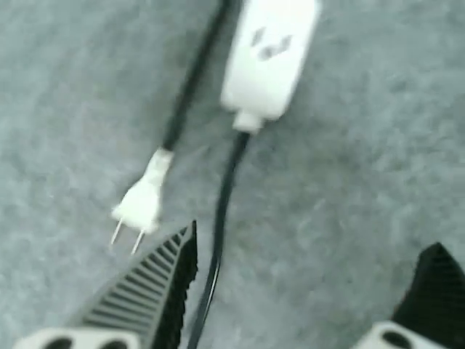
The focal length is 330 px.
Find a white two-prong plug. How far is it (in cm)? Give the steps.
Location: (138, 211)
Endpoints: (129, 189), (159, 211)
Size in pixels = √((159 − 129)² + (211 − 189)²) = 37 px
Actual size ≈ 2.0 cm
Distance = focal length × actual size / size in pixels = 330 × 2.0 / 37 = 17.8 cm
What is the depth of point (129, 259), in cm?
18.5
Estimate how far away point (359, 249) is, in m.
0.164
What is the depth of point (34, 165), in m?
0.187
